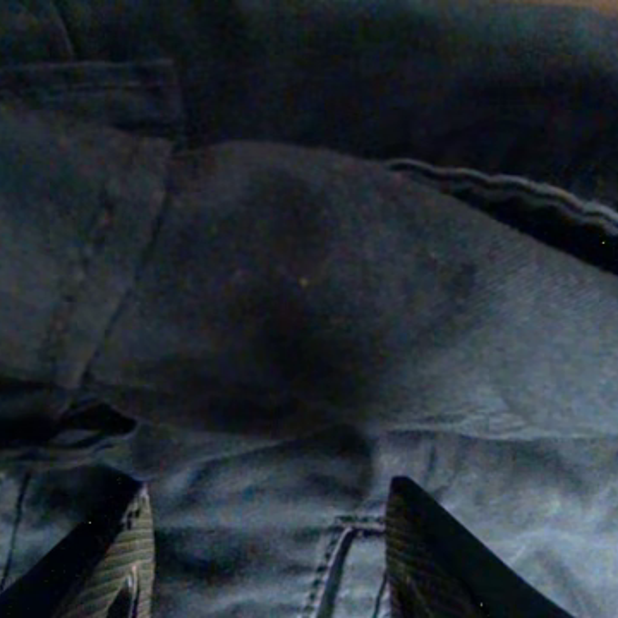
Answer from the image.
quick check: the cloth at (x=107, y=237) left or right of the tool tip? Left
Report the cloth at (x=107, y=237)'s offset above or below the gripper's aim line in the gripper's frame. Up 4.6 cm
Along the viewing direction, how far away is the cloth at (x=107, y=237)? 8.0 cm
